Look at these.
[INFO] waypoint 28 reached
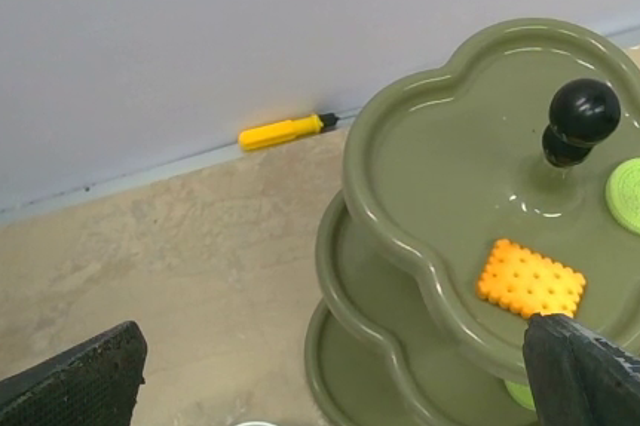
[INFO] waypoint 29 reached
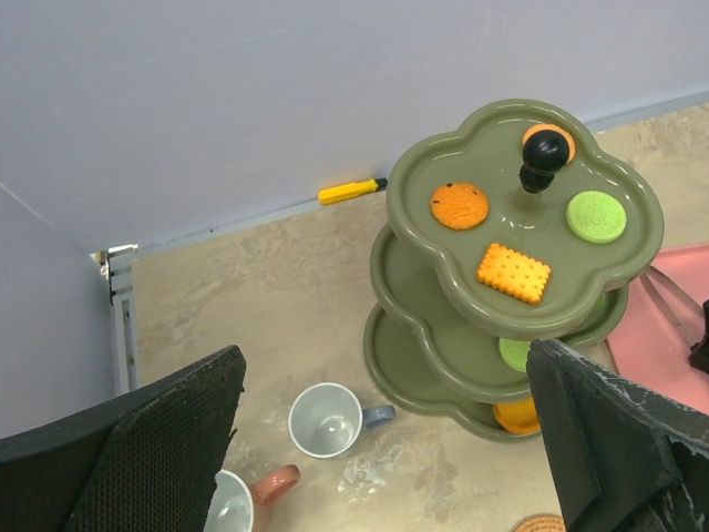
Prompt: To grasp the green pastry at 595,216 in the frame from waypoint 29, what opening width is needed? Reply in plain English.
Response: My estimate is 1.8 in.

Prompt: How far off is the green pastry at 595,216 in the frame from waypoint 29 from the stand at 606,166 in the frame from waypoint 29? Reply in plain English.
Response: Just about 1.9 in.

